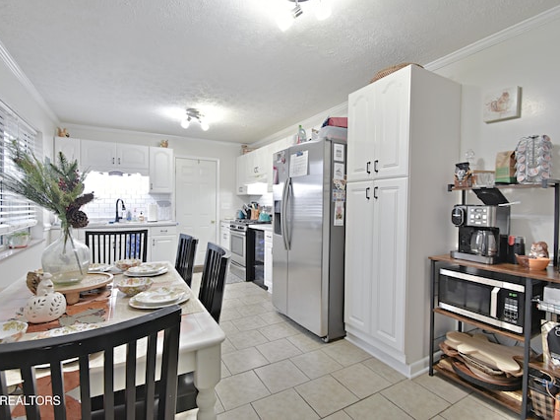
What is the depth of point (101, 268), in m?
2.05
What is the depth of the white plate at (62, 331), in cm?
98.6
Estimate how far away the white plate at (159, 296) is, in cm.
139.5
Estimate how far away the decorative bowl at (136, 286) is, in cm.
149.6
